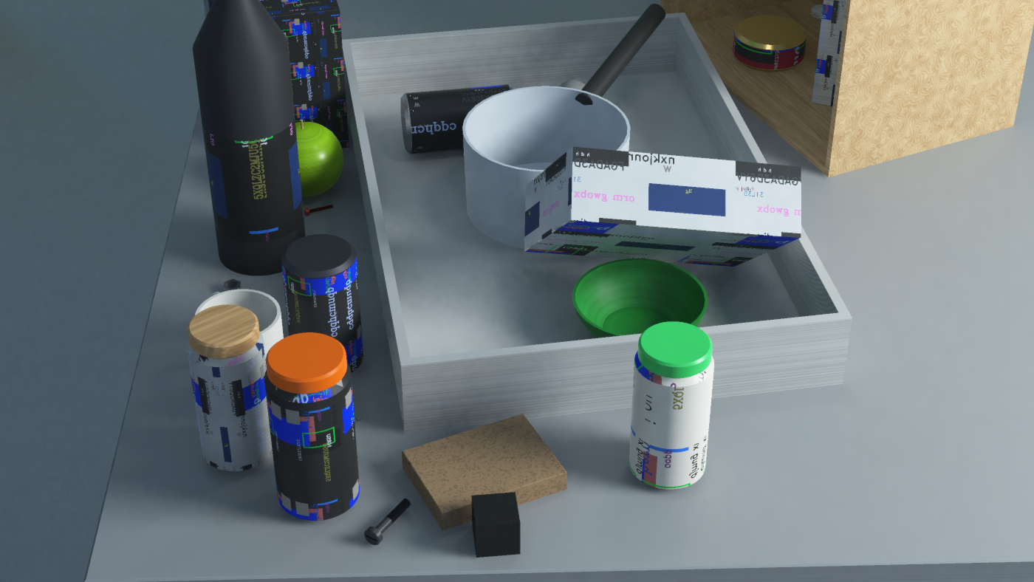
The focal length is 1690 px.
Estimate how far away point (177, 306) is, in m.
1.63
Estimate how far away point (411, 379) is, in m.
1.45
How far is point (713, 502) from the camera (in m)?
1.41
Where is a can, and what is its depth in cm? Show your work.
Pixel: (324, 291)
Opposite edges: (286, 306), (359, 301)
Size in the image = √((359 - 286)² + (306 - 301)²) = 73 px
Actual size ≈ 6.4 cm
Distance from the camera = focal length × actual size / size in the image = 1690 × 6.4 / 73 = 148.2 cm
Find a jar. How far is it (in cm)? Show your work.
Pixel: (230, 387)
Opposite edges: (219, 305), (243, 471)
Size in the image = √((243 - 219)² + (471 - 305)²) = 168 px
Actual size ≈ 14.6 cm
Distance from the camera = focal length × actual size / size in the image = 1690 × 14.6 / 168 = 146.9 cm
